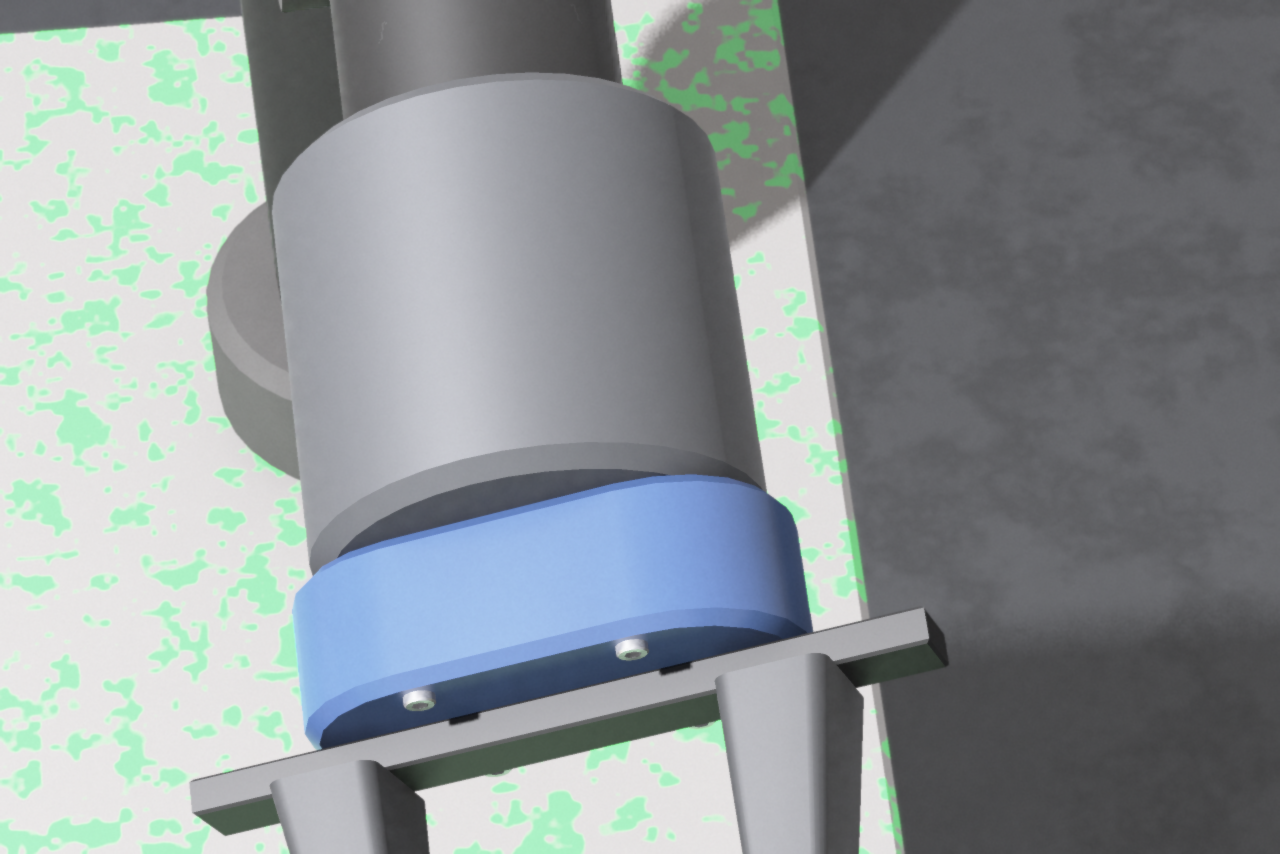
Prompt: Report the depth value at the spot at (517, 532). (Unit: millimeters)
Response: 664 millimeters

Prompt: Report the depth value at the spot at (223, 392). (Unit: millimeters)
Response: 1008 millimeters

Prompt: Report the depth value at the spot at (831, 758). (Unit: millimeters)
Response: 652 millimeters

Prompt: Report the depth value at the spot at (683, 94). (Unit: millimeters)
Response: 1088 millimeters

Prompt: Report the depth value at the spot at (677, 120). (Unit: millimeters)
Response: 695 millimeters

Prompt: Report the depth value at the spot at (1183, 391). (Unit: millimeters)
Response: 2118 millimeters

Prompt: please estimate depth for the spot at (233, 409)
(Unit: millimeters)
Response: 1004 millimeters

